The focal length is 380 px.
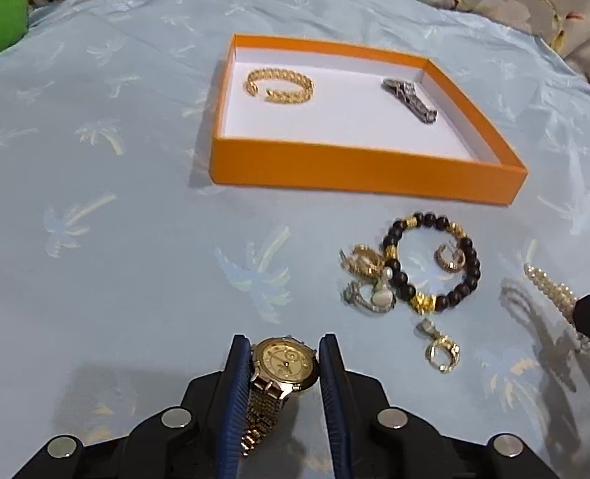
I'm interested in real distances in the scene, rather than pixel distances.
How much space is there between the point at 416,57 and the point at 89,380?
15.82 inches

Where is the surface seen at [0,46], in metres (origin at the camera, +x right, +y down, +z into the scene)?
(-0.405, -0.272, 0.364)

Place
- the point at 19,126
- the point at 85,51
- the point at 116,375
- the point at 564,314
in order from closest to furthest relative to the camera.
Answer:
the point at 116,375 < the point at 564,314 < the point at 19,126 < the point at 85,51

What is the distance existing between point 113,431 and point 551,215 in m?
0.310

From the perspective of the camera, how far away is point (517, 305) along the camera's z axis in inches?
7.24

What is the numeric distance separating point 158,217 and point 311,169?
8.8 cm

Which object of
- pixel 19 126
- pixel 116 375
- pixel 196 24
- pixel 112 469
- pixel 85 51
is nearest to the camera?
pixel 112 469

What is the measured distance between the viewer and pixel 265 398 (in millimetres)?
112

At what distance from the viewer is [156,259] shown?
0.174 meters

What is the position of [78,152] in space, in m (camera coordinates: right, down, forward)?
(-0.146, -0.060, 0.226)

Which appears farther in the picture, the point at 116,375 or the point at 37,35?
the point at 37,35

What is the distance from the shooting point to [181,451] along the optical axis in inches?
2.72

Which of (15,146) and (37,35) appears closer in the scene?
(15,146)

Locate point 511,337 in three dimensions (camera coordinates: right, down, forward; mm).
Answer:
(110, 49, 168)

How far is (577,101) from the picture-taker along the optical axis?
484 mm

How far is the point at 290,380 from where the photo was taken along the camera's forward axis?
113 mm

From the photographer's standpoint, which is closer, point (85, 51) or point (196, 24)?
point (85, 51)

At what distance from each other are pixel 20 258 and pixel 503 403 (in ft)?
0.804

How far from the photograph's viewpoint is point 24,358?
127mm

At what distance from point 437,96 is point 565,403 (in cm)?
30.0

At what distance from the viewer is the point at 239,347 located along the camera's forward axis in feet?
0.365

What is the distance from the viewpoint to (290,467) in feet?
0.389

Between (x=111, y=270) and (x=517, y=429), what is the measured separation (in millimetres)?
201
